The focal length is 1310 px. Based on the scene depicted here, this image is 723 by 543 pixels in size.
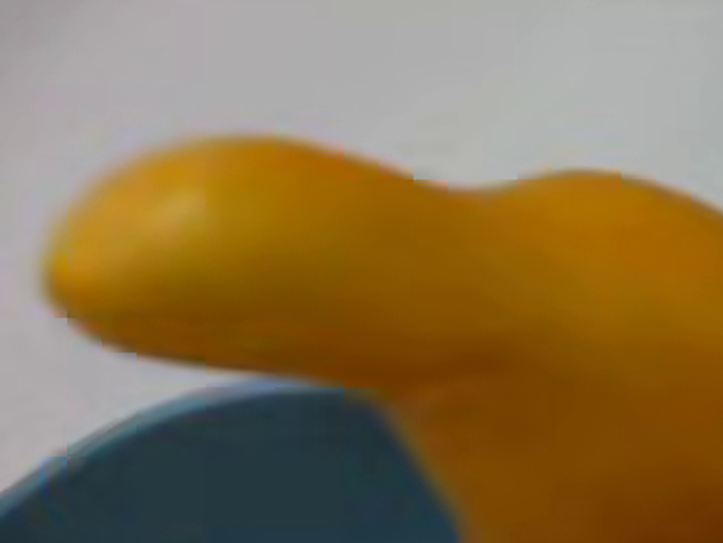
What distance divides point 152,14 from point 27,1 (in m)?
0.105

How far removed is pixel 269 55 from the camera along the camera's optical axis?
0.617 meters

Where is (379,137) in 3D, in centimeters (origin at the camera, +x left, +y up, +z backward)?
(-0.7, 5.5, -53.8)

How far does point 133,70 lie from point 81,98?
0.028 m

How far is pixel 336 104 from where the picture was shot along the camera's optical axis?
56.7 centimetres

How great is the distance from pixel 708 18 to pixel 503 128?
95mm

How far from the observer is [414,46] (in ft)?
1.897

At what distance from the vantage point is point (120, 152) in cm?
60.1

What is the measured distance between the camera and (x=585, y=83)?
0.512m

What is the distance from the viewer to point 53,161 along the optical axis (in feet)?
2.027

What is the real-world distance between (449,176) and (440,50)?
88mm

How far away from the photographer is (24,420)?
19.24 inches

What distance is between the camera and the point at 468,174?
499 millimetres

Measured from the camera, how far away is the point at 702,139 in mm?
463

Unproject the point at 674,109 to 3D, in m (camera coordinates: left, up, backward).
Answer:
(-0.117, 0.061, -0.481)

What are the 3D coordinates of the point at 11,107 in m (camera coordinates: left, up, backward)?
(0.171, 0.082, -0.670)
